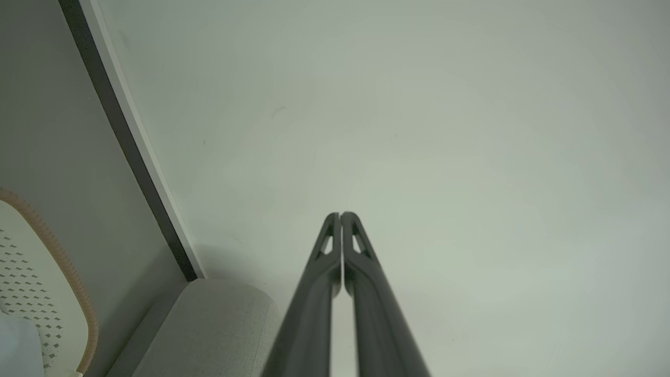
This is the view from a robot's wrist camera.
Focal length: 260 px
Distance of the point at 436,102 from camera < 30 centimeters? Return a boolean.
False

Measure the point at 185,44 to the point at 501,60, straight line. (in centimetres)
49.1

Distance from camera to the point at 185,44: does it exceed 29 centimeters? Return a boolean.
True

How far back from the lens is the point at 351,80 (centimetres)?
41.2

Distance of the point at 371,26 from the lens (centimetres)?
37.1

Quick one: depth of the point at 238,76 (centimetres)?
40.9

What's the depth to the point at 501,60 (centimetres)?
38.5

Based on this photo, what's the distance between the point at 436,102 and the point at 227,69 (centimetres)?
34.4

